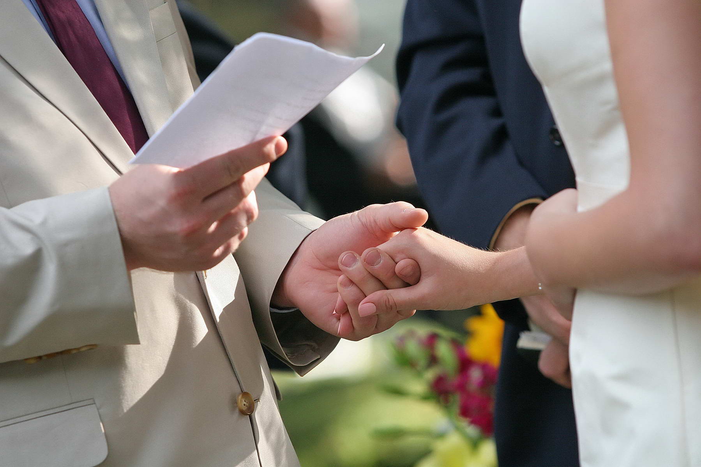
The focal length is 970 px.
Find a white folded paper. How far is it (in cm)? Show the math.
Pixel: (248, 98)
Endpoints: (132, 161), (383, 45)
Span in the image = √((383 - 132)² + (161 - 45)²) = 277 px
Physical span ≈ 21.0 cm
Depth = focal length · physical span / span in the image = 970 · 21.0 / 277 = 73.5 cm
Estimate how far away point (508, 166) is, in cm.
101.7
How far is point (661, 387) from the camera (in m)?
0.692
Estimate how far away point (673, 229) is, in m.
0.660
